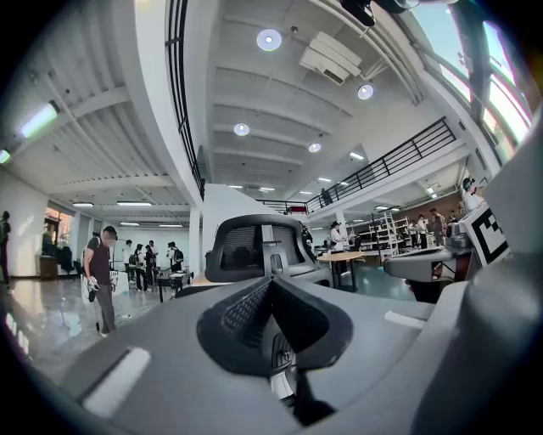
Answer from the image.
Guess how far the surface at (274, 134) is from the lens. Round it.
5.4 m
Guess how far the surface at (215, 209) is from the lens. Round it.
4.4 m
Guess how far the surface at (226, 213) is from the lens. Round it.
4.5 m
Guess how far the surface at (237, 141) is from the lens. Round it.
5.5 m
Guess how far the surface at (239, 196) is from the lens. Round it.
4.8 m
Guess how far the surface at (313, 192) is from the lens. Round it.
9.8 m
